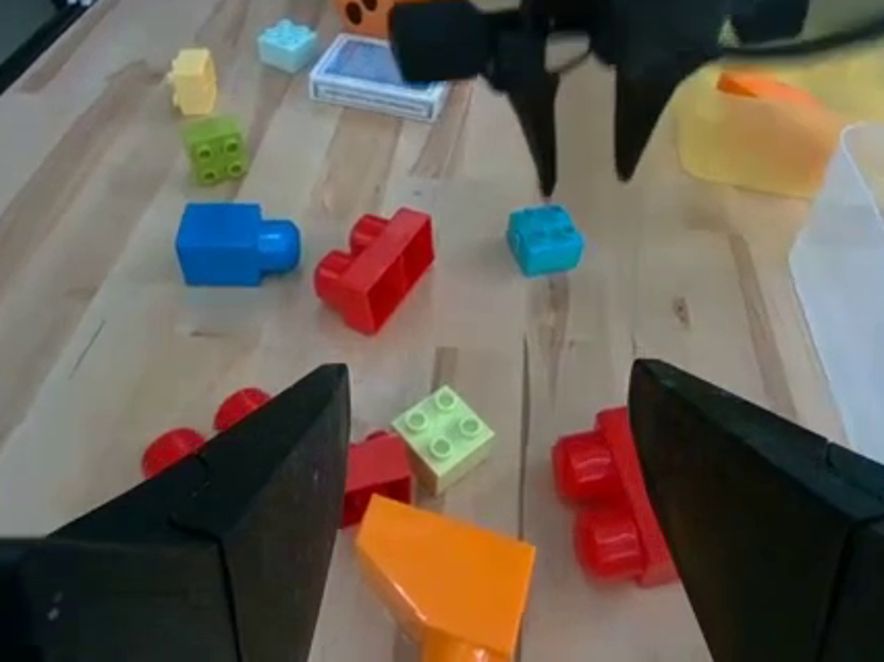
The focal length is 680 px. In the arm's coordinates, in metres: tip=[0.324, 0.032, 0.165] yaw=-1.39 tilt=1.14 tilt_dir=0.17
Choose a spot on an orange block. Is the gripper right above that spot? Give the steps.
Orange block: pixel (449, 577)
Spot straight below the gripper: below the image
Error right in the image ~ -0.004 m
Error up in the image ~ 0.027 m
Image right, in the arm's axes = (cos(yaw), sin(yaw)) = (cos(-1.39), sin(-1.39)) = (0.180, -0.984)
Image up, in the arm's axes = (-sin(yaw), cos(yaw)) = (0.984, 0.180)
Move = error right * image right + error up * image up = -0.004 * (0.180, -0.984) + 0.027 * (0.984, 0.180) = (0.026, 0.009) m
Goal = tip + move = (0.324, 0.032) + (0.026, 0.009) = (0.350, 0.041) m
Length of the move = sqrt(0.026**2 + 0.009**2) = 0.028 m
Lined up (within 0.02 m)? 0.028 >= 0.02, so no
